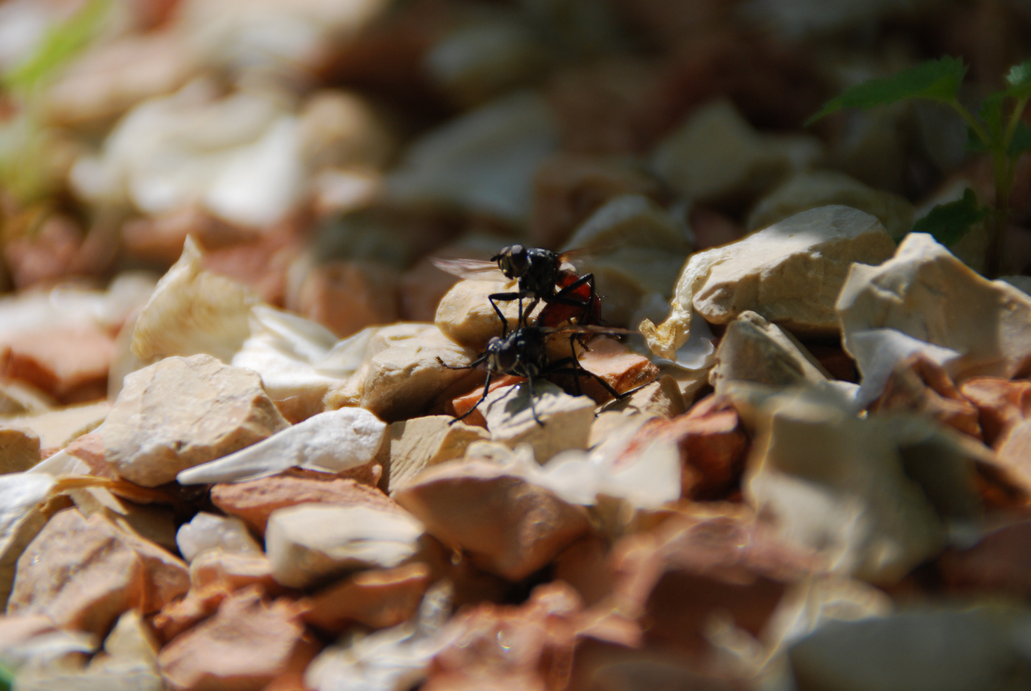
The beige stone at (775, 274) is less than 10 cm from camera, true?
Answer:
yes
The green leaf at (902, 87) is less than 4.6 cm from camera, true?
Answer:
no
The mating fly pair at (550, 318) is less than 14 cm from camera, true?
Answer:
yes
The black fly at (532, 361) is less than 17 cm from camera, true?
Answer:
yes
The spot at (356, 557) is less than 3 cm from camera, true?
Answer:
no
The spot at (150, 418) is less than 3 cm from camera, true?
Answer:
no
